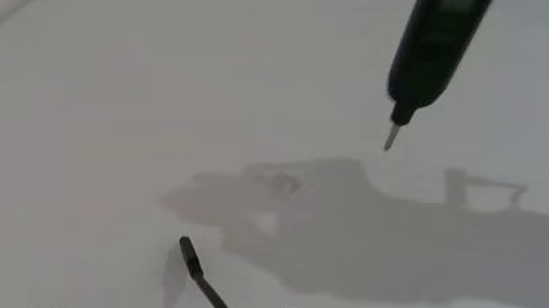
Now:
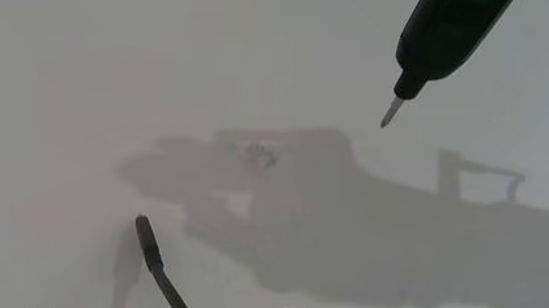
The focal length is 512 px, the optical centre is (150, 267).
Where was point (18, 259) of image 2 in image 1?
[84, 277]
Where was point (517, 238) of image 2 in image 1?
[522, 241]
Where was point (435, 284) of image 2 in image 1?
[446, 283]
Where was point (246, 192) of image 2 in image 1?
[274, 213]
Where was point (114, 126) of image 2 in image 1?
[159, 166]
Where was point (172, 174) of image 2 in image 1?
[210, 202]
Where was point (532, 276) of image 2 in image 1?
[538, 273]
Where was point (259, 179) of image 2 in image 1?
[284, 202]
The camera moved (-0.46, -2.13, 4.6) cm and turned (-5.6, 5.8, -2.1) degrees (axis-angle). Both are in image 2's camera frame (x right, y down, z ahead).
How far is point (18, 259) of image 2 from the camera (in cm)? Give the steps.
In image 1: (84, 277)
Lens distortion: small
Corrected for the turn = (84, 277) rotated by (5.6, -5.8, 2.1) degrees = (31, 223)
Disparity in y = 223 - 259 = -36 px
Pixels from centre = 223 - 267 = -44 px
Depth = (focal length * move down - pixels from centre * move ahead) / disparity = (512 * (-2.13) - (-44) * 4.6) / (-36) = (-1090.56 - (-202.4)) / (-36) = -888.16 / (-36) = 24.7 cm
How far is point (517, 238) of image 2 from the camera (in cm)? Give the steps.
In image 1: (522, 241)
Lens distortion: too large to triangulate
Depth by eye ~ 25.2 cm
